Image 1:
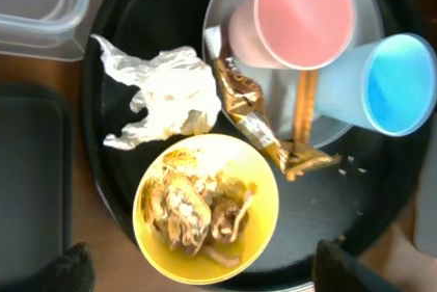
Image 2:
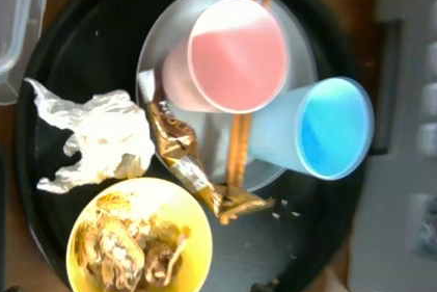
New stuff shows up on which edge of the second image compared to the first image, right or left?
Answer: right
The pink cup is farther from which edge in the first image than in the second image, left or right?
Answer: left
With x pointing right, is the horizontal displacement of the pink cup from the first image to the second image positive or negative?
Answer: negative
